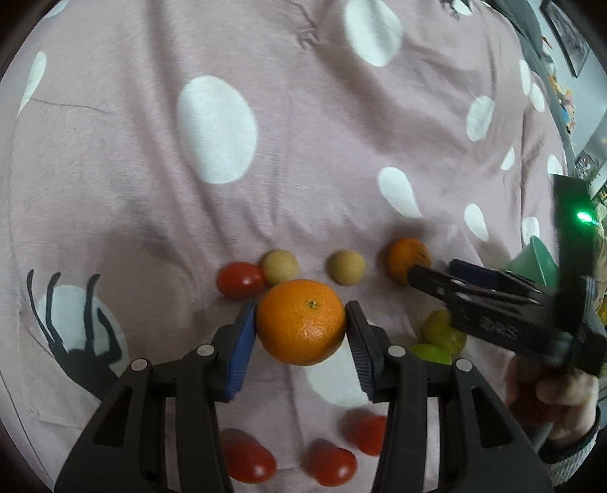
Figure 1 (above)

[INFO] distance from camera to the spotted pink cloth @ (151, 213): 110 millimeters
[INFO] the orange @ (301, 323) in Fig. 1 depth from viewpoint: 94 millimeters
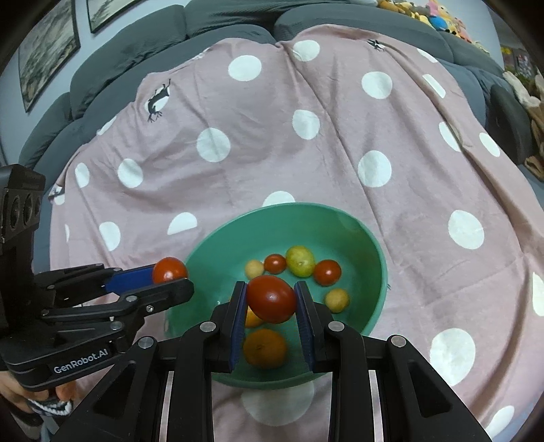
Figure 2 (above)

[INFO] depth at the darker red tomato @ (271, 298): 107 millimeters
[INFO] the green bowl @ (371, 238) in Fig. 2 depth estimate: 174 millimeters
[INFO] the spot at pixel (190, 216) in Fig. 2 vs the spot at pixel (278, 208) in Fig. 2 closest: the spot at pixel (278, 208) in Fig. 2
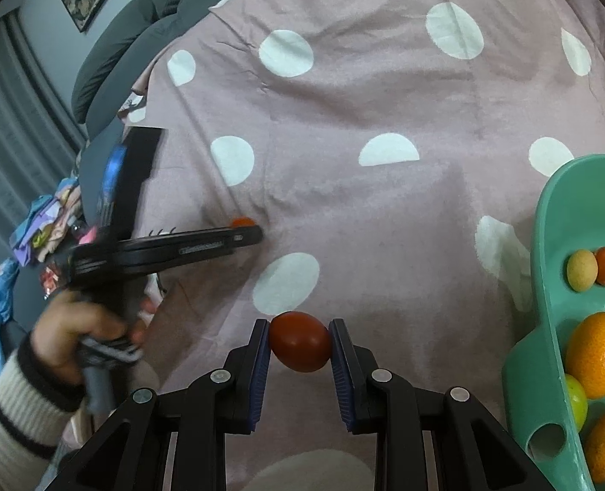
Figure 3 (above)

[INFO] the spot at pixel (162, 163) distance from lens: 346 millimeters
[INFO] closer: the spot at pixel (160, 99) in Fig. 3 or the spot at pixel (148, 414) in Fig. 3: the spot at pixel (148, 414) in Fig. 3
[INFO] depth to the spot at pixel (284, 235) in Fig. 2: 275 millimeters
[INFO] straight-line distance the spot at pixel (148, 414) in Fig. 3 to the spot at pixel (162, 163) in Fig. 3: 380 millimeters
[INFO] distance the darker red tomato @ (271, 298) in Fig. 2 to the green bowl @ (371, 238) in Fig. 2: 116 millimeters
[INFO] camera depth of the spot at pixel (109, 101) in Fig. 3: 585 millimeters
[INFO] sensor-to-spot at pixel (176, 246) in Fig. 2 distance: 374 millimeters
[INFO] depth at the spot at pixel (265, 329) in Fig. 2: 186 millimeters
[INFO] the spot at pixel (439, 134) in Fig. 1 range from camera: 217 millimeters
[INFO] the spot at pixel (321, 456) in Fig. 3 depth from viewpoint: 111 millimeters
